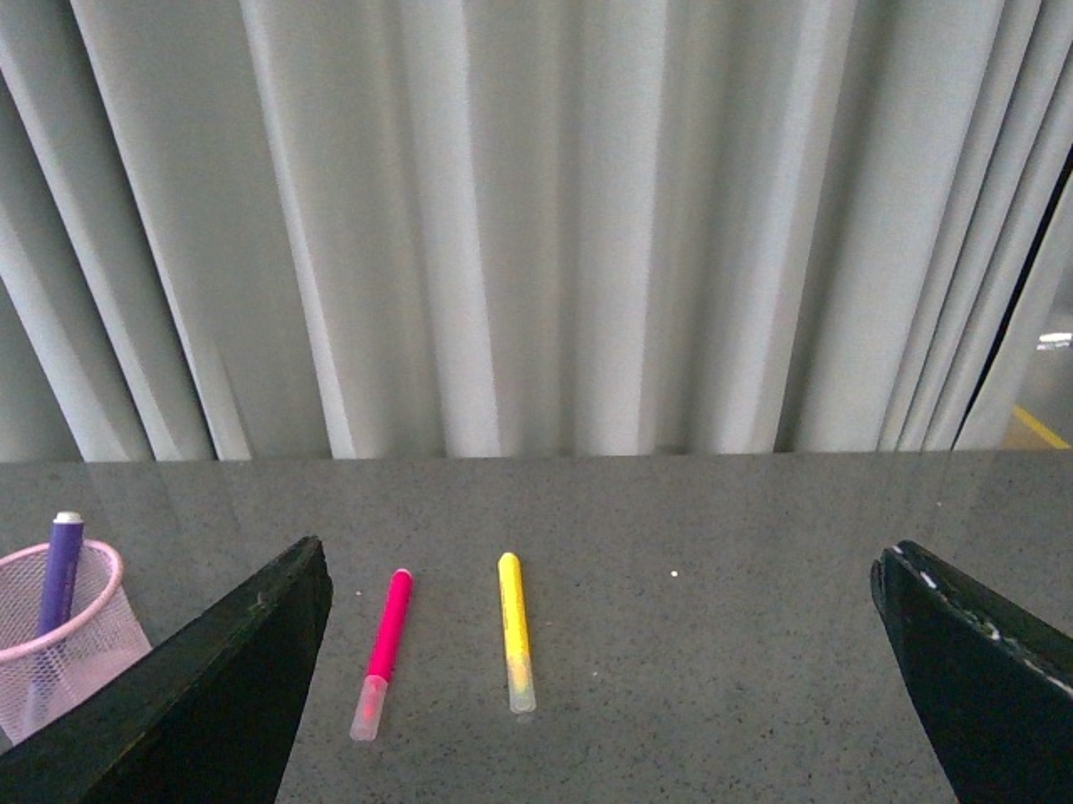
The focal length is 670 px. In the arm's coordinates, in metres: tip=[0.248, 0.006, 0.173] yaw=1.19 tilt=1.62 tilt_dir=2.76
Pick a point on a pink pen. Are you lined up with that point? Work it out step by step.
Pink pen: pixel (374, 690)
Going straight down, the gripper lands: below the picture
Gap right in the picture ≈ -0.117 m
Gap up in the picture ≈ 0.209 m
Picture right, in the arm's axes = (cos(yaw), sin(yaw)) = (cos(1.19), sin(1.19)) = (0.372, 0.928)
Picture up, in the arm's axes = (-sin(yaw), cos(yaw)) = (-0.928, 0.372)
Move = gap right × picture right + gap up × picture up = -0.117 × (0.372, 0.928) + 0.209 × (-0.928, 0.372) = (-0.237, -0.031) m
Target = tip + move = (0.248, 0.006) + (-0.237, -0.031) = (0.011, -0.025) m
Length of the move = √((-0.237)² + (-0.031)²) = 0.239 m
Lined up (within 0.02 m)? 0.239 ≥ 0.02, so no
